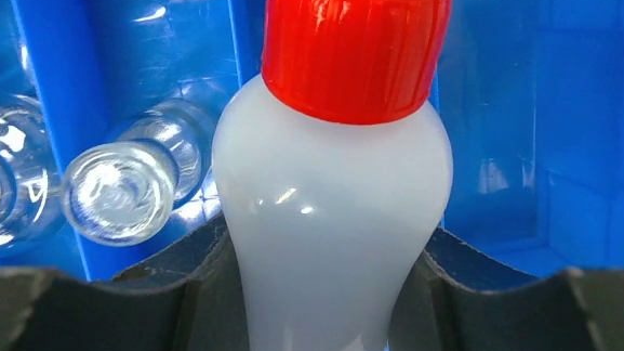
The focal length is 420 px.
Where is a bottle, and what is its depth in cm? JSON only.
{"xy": [22, 215], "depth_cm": 18.2}
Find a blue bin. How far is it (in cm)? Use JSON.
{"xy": [553, 87], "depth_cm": 23.3}
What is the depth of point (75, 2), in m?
0.204
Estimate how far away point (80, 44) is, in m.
0.206
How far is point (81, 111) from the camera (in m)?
0.198
